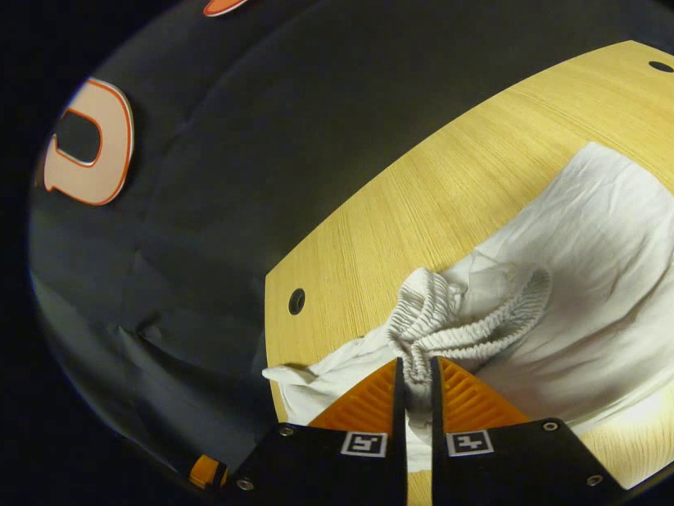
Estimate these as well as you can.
Q1. How far into the scene is the spot at <264, 204>, counting from the camera? In m, please.
A1. About 0.423 m

Q2. Camera-wise, the spot at <336, 235> or the spot at <279, 266>, which is closer?
A2. The spot at <336, 235>

Q3. Estimate the distance from the camera to the spot at <291, 216>. In m, please.
A3. About 0.462 m

Q4. What's the depth of the spot at <230, 160> in this frame? In m, please.
A4. About 0.332 m

Q5. Depth reading at the spot at <314, 333>? In m, please.
A5. About 0.397 m

Q6. how about the spot at <302, 109>, is it farther than 0.7 m from the camera
A6. No

Q7. Please determine how far apart the spot at <336, 235> and the spot at <314, 333> are. In m, please.
A7. About 0.188 m

